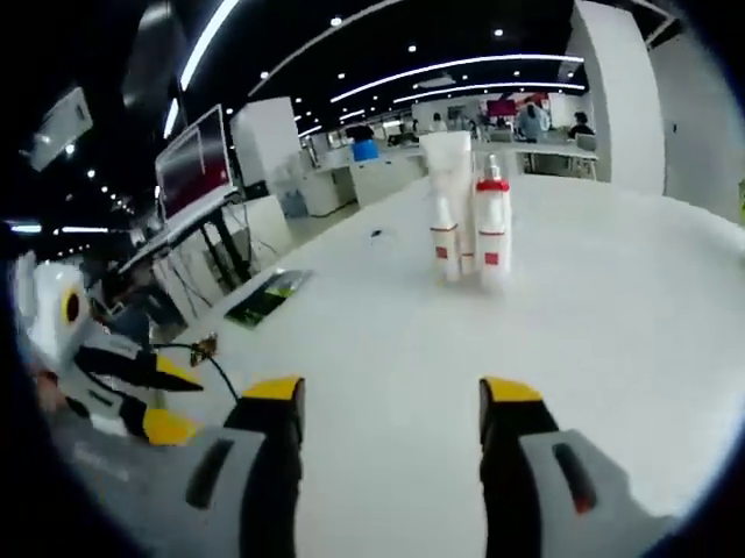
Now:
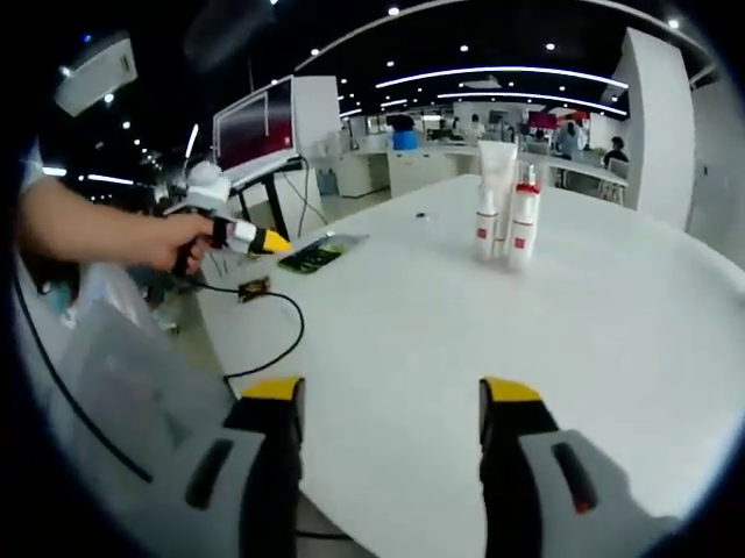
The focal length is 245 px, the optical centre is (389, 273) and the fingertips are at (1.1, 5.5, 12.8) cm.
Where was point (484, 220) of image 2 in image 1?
[442, 236]
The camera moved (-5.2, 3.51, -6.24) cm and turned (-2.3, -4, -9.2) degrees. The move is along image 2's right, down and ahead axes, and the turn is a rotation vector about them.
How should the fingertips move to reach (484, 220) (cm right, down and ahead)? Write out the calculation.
In image 1: (442, 236)
Lens distortion: too large to triangulate
Depth ≈ 32.7 cm
Right of the camera ≈ 13.7 cm
Down from the camera ≈ -7.6 cm
From the fingertips = (right, down, depth) − fingertips = (13.7, -7.6, 32.7) − (1.1, 5.5, 12.8) = (12.6, -13.1, 19.9) cm
Is that point where the fingertips would close? no
